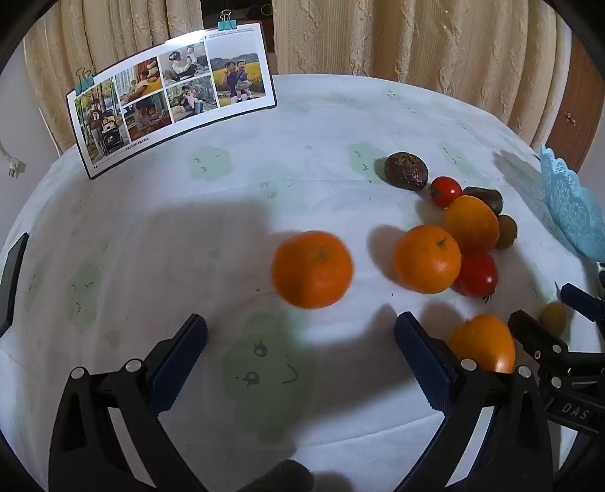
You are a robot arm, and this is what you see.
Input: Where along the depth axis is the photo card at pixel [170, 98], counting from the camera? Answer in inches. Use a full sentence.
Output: The z-distance from the camera to the photo card at pixel [170, 98] is 8.7 inches.
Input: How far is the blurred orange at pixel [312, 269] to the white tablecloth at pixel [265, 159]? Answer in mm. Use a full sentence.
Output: The Euclidean distance from the blurred orange at pixel [312, 269] to the white tablecloth at pixel [265, 159] measures 143 millimeters.
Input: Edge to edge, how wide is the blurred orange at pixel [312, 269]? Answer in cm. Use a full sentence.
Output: A grasp on the blurred orange at pixel [312, 269] requires a jaw opening of about 3.9 centimeters.
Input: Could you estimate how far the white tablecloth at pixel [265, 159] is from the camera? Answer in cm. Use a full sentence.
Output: Measured from the camera, the white tablecloth at pixel [265, 159] is 20.2 centimeters away.
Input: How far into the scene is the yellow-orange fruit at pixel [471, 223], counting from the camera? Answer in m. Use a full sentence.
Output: Measured from the camera, the yellow-orange fruit at pixel [471, 223] is 0.124 meters away.
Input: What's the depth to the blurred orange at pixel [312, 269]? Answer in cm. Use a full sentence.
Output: From where the picture was taken, the blurred orange at pixel [312, 269] is about 9.8 centimeters away.
